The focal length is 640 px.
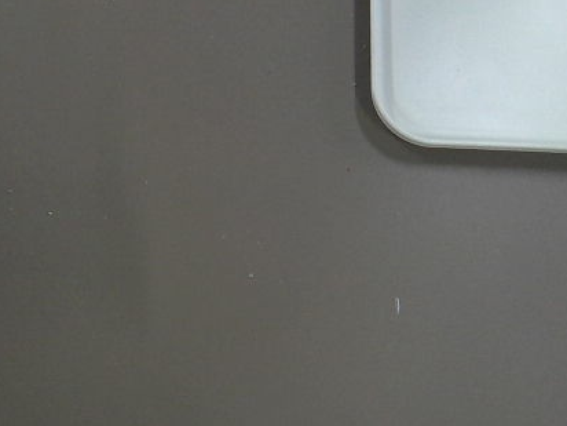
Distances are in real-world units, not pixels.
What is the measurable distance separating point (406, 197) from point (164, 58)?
0.159m

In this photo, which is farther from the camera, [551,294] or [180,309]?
[551,294]

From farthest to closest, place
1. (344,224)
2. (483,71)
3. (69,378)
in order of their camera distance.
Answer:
(483,71), (344,224), (69,378)

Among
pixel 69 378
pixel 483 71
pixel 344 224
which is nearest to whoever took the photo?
pixel 69 378

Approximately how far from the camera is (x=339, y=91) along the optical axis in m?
0.378

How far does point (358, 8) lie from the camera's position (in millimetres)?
393

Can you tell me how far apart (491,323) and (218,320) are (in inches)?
5.88

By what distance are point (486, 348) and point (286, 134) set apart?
0.161m

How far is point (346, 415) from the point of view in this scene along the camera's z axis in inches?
12.96

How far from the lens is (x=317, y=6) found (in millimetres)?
391

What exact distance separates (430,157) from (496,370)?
12.3 cm

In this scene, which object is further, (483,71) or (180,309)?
(483,71)

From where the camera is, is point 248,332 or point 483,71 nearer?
point 248,332

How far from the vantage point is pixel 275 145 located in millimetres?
364

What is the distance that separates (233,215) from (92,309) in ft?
0.294

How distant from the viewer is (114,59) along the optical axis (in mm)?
367

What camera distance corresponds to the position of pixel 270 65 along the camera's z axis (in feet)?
1.237

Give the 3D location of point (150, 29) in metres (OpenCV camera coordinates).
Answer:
(-0.077, -0.105, 0.375)

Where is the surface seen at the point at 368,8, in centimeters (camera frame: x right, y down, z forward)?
(5.0, -12.1, 39.4)

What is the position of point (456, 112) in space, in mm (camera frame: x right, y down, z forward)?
(99, -57, 377)

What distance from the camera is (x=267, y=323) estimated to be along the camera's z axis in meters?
0.337

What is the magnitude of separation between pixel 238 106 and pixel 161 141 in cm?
4.8

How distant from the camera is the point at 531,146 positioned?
376mm
